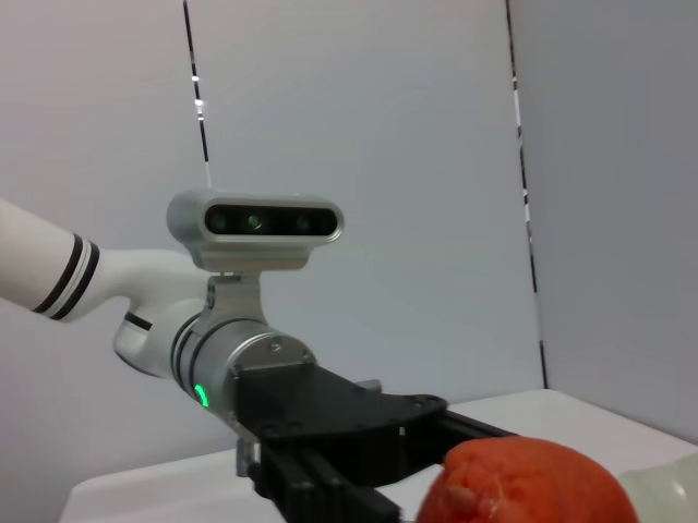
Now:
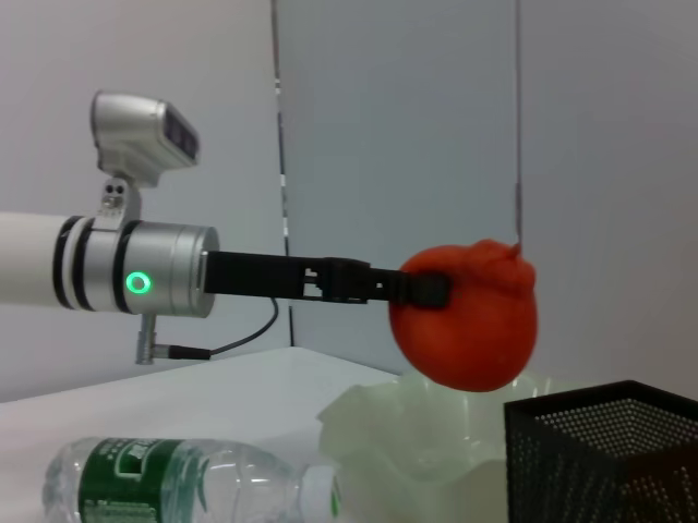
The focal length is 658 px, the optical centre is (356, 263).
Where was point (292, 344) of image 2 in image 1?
[546, 386]
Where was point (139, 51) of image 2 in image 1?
[382, 104]
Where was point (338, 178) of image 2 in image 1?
[590, 212]
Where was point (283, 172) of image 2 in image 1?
[526, 201]
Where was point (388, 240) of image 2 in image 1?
[654, 282]
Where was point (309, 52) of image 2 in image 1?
[553, 80]
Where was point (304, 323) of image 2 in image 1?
[557, 364]
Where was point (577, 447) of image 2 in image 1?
out of view
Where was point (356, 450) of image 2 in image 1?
out of view
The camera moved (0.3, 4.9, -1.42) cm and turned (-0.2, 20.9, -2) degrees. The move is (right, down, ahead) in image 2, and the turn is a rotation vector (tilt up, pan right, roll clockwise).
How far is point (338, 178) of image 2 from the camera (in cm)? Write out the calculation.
Match in image 1: (590, 212)
Lens distortion: small
Corrected for the turn = (590, 212) rotated by (0.2, -20.9, 2) degrees = (342, 216)
Parallax in y = 216 - 178 = 38 px
Pixels from centre = 216 - 263 = -47 px
Depth = (focal length * move down - pixels from centre * move ahead) / parallax = (658 * 4.9 - (-47) * (-1.42)) / 38 = (3224.2 - 66.74) / 38 = 3157.46 / 38 = 83.1 cm
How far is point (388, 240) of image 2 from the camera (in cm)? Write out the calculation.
Match in image 1: (654, 282)
Lens distortion: small
Corrected for the turn = (654, 282) rotated by (0.2, -20.9, 2) degrees = (395, 284)
Parallax in y = 284 - 240 = 44 px
Pixels from centre = 284 - 263 = 21 px
Depth = (focal length * move down - pixels from centre * move ahead) / parallax = (658 * 4.9 - 21 * (-1.42)) / 44 = (3224.2 - (-29.82)) / 44 = 3254.02 / 44 = 74.0 cm
